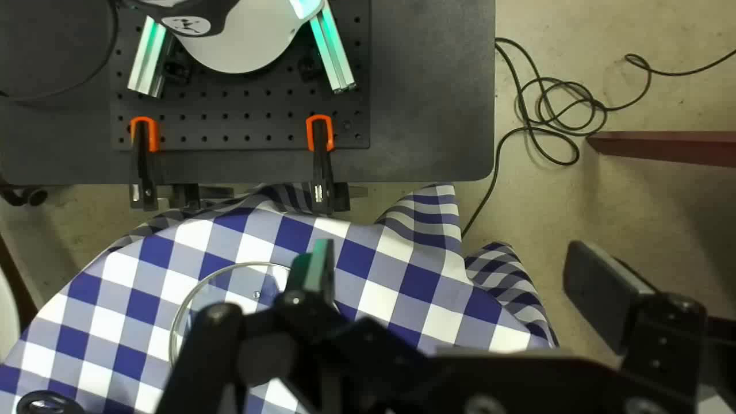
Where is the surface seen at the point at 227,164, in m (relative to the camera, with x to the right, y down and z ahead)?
(-0.169, -0.052, 0.499)

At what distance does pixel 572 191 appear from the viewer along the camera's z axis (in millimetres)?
1184

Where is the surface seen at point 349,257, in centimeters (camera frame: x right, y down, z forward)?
(-2.6, 6.2, 53.7)

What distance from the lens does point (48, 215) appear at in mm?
1471

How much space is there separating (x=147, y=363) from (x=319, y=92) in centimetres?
44.6

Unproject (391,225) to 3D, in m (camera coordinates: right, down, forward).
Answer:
(0.031, 0.024, 0.606)

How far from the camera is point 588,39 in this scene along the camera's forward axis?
3.703 feet

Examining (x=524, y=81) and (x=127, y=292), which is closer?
(x=127, y=292)

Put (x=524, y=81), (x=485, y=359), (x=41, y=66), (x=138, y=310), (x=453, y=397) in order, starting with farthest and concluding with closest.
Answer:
(x=524, y=81), (x=138, y=310), (x=41, y=66), (x=485, y=359), (x=453, y=397)

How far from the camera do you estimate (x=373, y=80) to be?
46.8cm

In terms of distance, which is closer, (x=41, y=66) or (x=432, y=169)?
(x=432, y=169)

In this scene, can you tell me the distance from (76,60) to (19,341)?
1.402 feet

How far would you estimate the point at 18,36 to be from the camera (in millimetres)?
519

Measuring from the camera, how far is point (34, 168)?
1.750 feet

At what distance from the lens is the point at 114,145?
1.657 ft

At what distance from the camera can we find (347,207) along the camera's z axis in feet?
1.76

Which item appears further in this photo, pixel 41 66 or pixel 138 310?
pixel 138 310

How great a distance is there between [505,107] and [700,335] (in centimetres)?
116.3

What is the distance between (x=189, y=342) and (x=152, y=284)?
0.55m

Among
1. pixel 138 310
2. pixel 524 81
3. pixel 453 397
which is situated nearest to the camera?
pixel 453 397

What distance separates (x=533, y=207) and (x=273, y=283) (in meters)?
0.88

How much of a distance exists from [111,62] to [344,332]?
0.54 meters

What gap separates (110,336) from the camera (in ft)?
1.95
